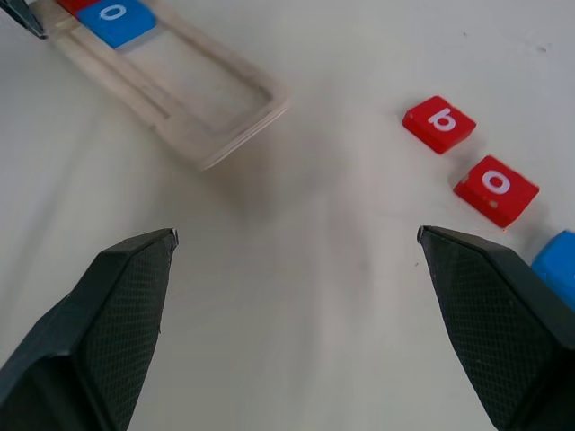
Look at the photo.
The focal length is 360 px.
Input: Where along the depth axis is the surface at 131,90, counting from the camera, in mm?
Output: About 219 millimetres.
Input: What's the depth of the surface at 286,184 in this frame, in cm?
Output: Estimated at 18.4 centimetres.
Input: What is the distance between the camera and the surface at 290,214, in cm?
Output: Looks like 17.4 centimetres.
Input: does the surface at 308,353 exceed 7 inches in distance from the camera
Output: no
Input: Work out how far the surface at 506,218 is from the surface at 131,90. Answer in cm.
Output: My estimate is 22.3 centimetres.
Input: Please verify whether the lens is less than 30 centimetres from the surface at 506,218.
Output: yes
